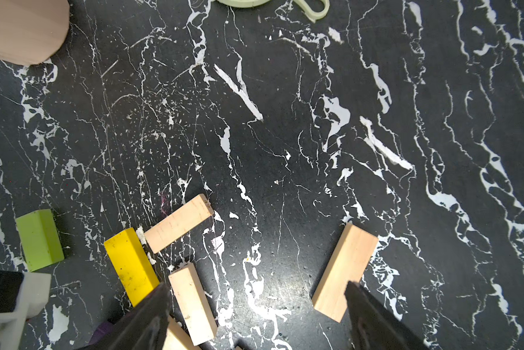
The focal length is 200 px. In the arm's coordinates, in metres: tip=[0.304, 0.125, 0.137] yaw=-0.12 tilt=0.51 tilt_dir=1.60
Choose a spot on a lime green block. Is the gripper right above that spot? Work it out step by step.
Lime green block: pixel (36, 224)
Spot straight below the gripper: (270, 234)
Gap right in the picture ≈ -0.266 m
Gap up in the picture ≈ 0.007 m
Picture right, in the arm's axes = (cos(yaw), sin(yaw)) = (cos(-0.12), sin(-0.12)) = (0.993, -0.120)
Picture up, in the arm's axes = (-sin(yaw), cos(yaw)) = (0.120, 0.993)
Move = gap right × picture right + gap up × picture up = -0.266 × (0.993, -0.120) + 0.007 × (0.120, 0.993) = (-0.263, 0.039) m
New position = tip + move = (0.304, 0.125) + (-0.263, 0.039) = (0.041, 0.164) m
Distance to move = √((-0.263)² + 0.039²) = 0.266 m
Lined up (within 0.02 m)? 0.266 ≥ 0.02, so no
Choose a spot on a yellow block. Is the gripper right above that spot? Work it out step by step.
Yellow block: pixel (131, 263)
Spot straight below the gripper: (270, 234)
Gap right in the picture ≈ -0.152 m
Gap up in the picture ≈ -0.030 m
Picture right, in the arm's axes = (cos(yaw), sin(yaw)) = (cos(-0.12), sin(-0.12)) = (0.993, -0.120)
Picture up, in the arm's axes = (-sin(yaw), cos(yaw)) = (0.120, 0.993)
Move = gap right × picture right + gap up × picture up = -0.152 × (0.993, -0.120) + (-0.030) × (0.120, 0.993) = (-0.155, -0.012) m
New position = tip + move = (0.304, 0.125) + (-0.155, -0.012) = (0.149, 0.113) m
Distance to move = √((-0.155)² + (-0.012)²) = 0.155 m
Lined up (within 0.02 m)? 0.155 ≥ 0.02, so no
